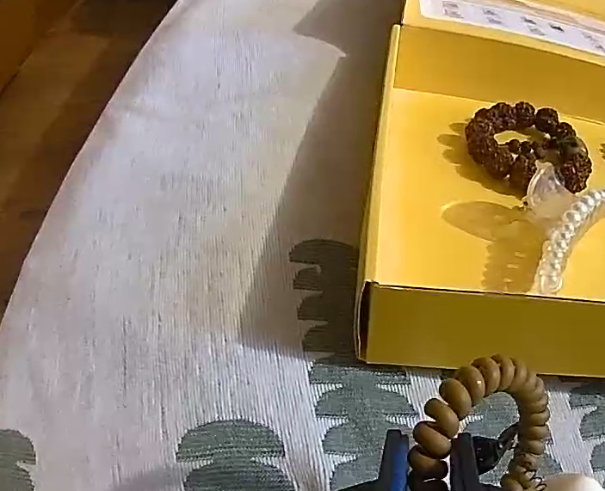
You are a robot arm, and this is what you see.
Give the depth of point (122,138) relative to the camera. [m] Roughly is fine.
0.36 metres
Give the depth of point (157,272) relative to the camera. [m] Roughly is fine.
0.27 metres
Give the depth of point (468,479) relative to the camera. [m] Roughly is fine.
0.09 metres
